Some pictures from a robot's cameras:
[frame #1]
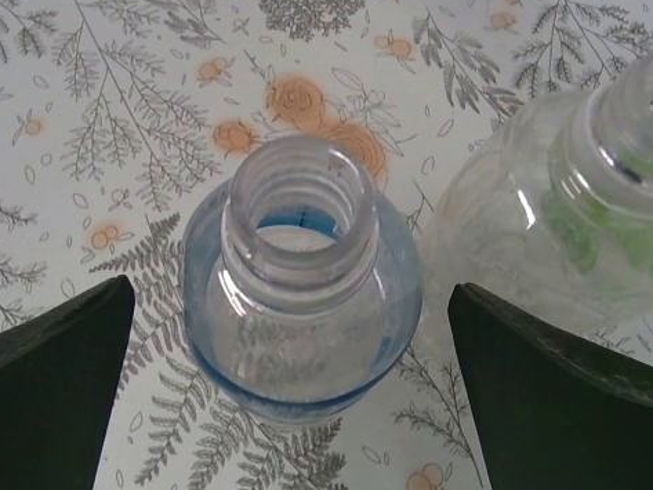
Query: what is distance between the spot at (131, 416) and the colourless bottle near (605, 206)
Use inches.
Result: roughly 7.7in
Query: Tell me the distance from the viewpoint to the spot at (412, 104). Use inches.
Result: roughly 11.3in
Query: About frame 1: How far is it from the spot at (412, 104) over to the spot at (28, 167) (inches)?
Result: roughly 8.0in
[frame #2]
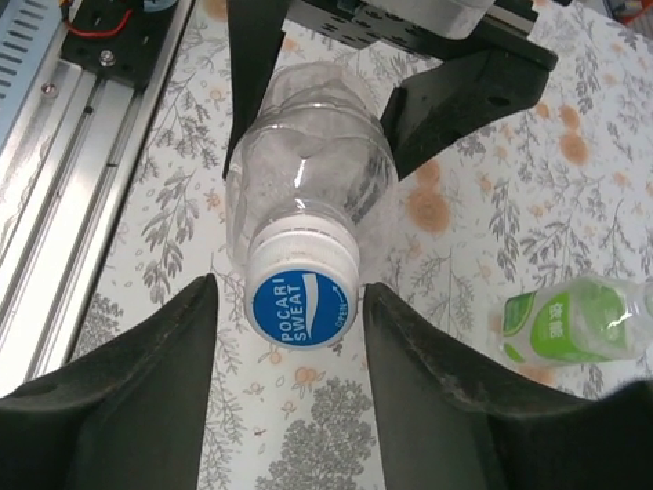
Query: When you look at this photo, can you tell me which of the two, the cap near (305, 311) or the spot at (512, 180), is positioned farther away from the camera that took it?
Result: the spot at (512, 180)
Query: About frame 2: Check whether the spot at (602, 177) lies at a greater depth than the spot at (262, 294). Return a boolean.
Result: true
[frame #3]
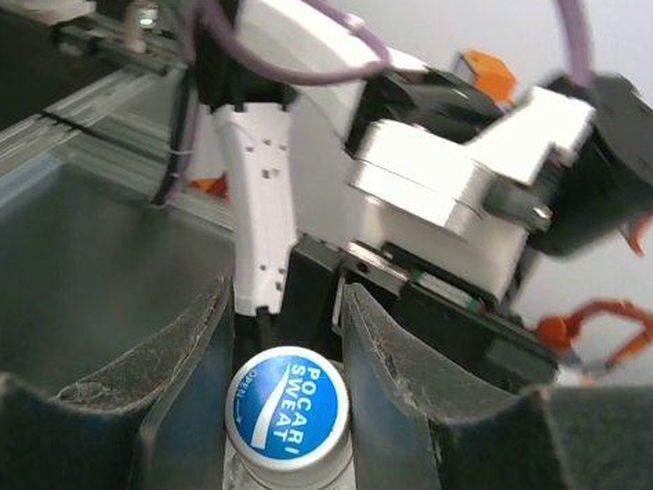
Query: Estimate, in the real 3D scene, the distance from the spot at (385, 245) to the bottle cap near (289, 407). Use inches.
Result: roughly 4.3in
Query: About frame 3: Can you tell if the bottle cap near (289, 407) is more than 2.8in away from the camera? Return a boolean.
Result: true
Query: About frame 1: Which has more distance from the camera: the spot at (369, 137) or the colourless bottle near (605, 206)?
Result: the spot at (369, 137)
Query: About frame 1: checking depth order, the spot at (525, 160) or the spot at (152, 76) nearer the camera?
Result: the spot at (525, 160)
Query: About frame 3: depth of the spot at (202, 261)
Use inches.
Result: roughly 29.6in
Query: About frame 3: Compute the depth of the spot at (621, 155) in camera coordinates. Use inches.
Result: roughly 8.4in
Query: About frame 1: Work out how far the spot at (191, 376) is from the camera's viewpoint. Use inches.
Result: roughly 9.3in
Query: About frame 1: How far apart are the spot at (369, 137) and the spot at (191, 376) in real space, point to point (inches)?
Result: roughly 5.7in
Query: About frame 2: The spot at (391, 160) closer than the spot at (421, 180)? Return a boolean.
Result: true
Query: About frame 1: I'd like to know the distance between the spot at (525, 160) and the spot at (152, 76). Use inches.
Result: roughly 8.7in
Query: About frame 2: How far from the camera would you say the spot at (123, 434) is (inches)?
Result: roughly 2.7in
